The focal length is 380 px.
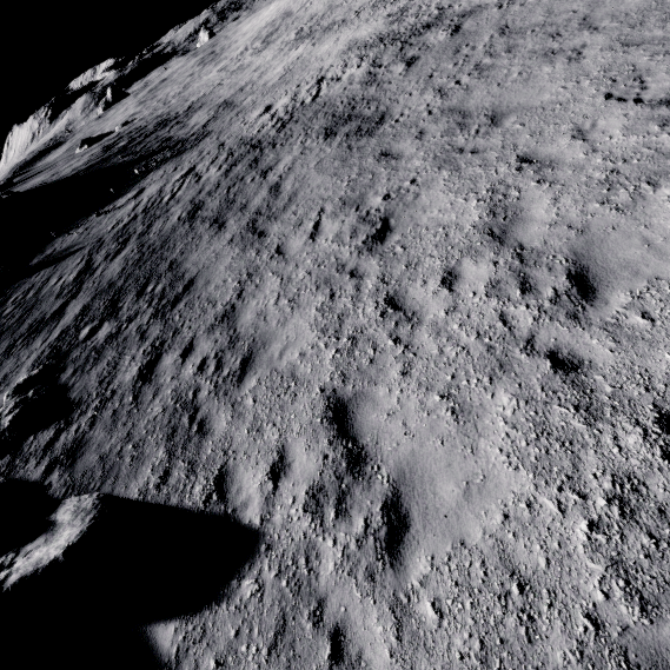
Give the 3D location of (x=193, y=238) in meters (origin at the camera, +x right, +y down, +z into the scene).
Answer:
(-4.63, -3.17, 12.30)

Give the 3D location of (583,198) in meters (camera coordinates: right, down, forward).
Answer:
(4.12, -2.27, 6.18)

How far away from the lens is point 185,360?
832 cm

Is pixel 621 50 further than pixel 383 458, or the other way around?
pixel 621 50

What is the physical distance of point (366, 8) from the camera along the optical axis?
23960 mm

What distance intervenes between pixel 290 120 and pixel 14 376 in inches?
550

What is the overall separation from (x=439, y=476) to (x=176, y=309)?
7960 mm

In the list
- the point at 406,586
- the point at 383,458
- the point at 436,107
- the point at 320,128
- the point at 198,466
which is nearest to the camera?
the point at 406,586

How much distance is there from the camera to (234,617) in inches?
182

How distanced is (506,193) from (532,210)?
0.78 meters

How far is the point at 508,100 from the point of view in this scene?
30.1 ft

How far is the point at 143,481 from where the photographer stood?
6.60 m

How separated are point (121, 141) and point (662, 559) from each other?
4386 cm

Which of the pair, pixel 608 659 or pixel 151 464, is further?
pixel 151 464

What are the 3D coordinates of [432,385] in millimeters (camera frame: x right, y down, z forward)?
(1387, 715, 5353)

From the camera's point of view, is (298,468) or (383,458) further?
(298,468)

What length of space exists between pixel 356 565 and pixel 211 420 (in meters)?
3.68

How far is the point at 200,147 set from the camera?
19832 millimetres

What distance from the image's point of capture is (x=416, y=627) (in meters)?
3.81

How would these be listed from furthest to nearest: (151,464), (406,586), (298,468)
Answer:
1. (151,464)
2. (298,468)
3. (406,586)

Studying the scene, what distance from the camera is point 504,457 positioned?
437cm

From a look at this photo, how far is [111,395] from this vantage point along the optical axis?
337 inches

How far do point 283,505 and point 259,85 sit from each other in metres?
27.7
